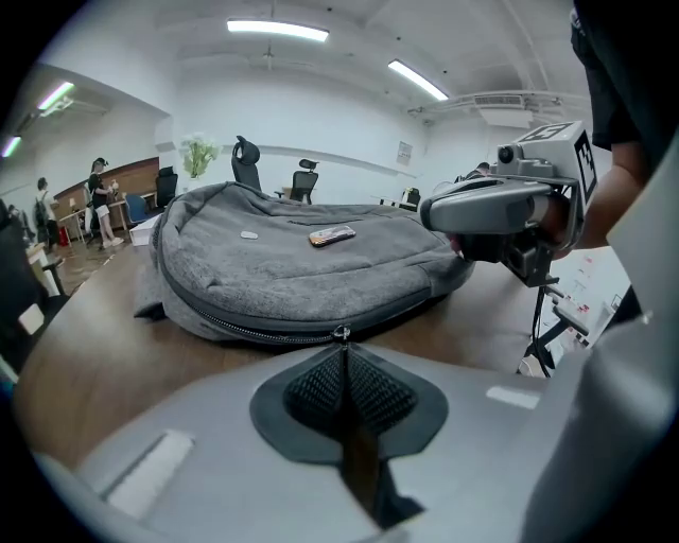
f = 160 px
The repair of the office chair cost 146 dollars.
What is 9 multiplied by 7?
9 multiplied by 7 is 63.
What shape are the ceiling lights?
They are long, thin rectangles.
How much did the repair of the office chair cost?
The repair cost 146 dollars.
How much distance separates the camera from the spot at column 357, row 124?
2.65 m
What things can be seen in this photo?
There is a backpack on a wooden table, a gripper, office chairs, white flowers, ceiling lights and some people.
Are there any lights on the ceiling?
Yes, there are lit lights on the ceiling.
